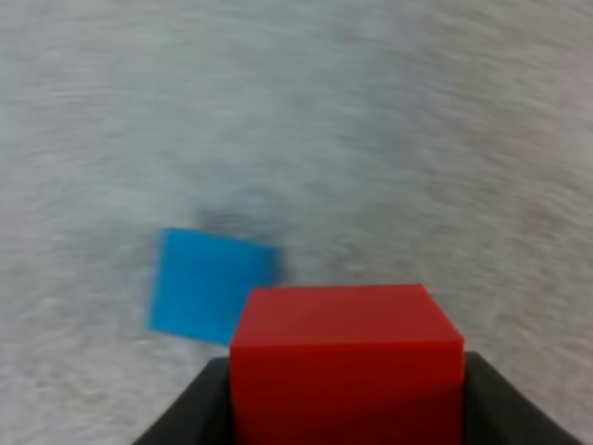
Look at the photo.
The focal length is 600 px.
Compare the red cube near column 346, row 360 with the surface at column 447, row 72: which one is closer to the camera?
the red cube near column 346, row 360
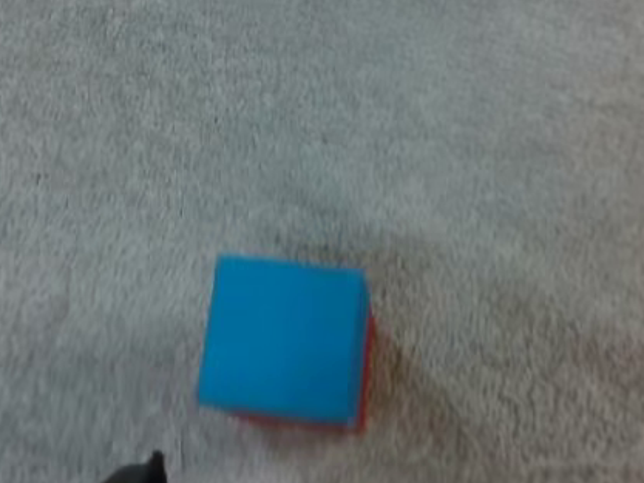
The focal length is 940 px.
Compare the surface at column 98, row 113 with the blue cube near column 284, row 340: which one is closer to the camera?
the blue cube near column 284, row 340
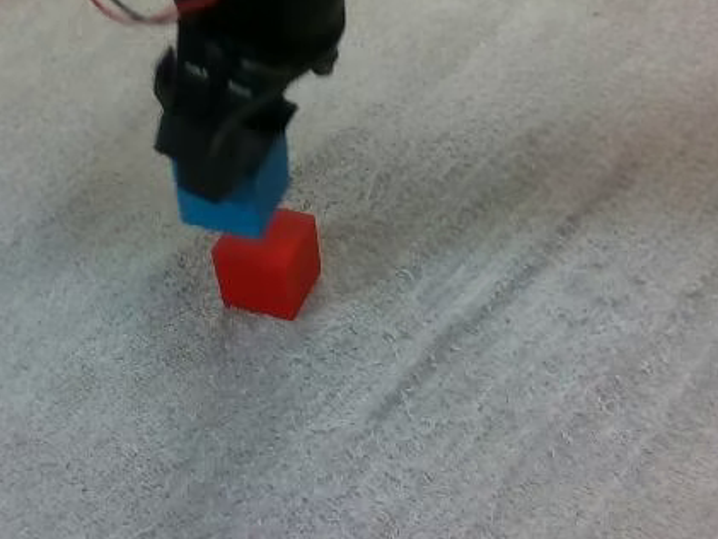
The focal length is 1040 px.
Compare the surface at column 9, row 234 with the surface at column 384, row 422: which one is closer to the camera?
the surface at column 384, row 422
